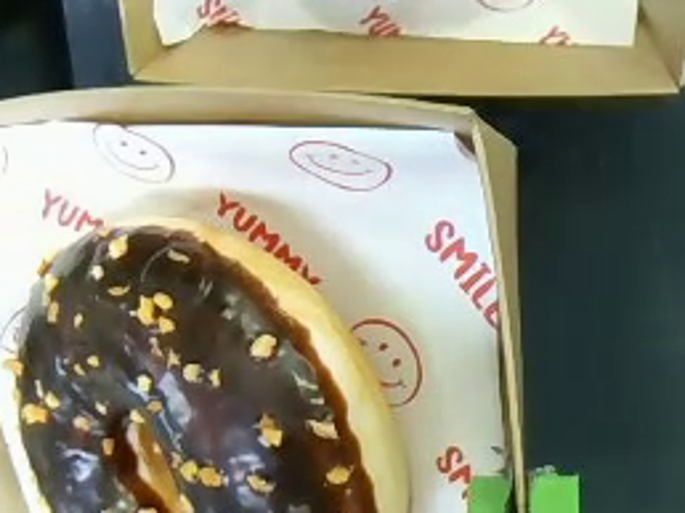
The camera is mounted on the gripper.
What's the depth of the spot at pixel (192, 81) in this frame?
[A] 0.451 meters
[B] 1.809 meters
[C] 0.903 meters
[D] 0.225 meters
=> [D]
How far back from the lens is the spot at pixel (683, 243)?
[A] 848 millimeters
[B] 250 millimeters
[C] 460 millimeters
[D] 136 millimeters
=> [B]
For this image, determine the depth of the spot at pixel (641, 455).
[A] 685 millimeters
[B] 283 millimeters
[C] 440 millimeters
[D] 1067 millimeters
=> [B]
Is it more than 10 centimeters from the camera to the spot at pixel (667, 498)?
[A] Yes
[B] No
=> [A]
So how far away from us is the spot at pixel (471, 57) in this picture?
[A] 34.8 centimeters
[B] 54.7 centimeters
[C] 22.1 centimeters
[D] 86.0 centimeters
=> [C]
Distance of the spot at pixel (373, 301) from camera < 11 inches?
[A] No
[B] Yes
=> [B]
